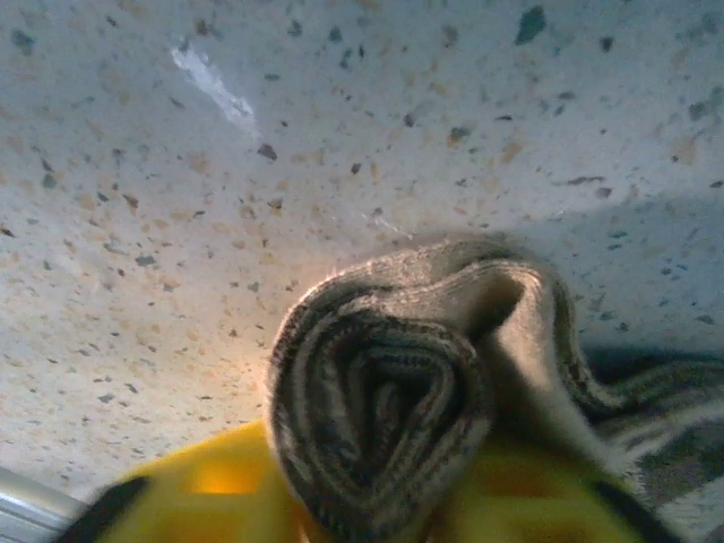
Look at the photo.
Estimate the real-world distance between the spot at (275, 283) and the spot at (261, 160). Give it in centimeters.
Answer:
2.6 centimeters.
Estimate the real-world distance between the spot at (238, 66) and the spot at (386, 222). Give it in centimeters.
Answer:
3.2 centimeters.
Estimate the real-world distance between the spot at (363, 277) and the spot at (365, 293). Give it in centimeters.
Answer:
0.3 centimeters.
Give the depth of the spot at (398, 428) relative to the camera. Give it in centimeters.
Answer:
7.8 centimeters.
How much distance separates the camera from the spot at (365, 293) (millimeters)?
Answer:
79 millimeters.
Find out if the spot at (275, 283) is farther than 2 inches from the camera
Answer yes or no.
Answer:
Yes.
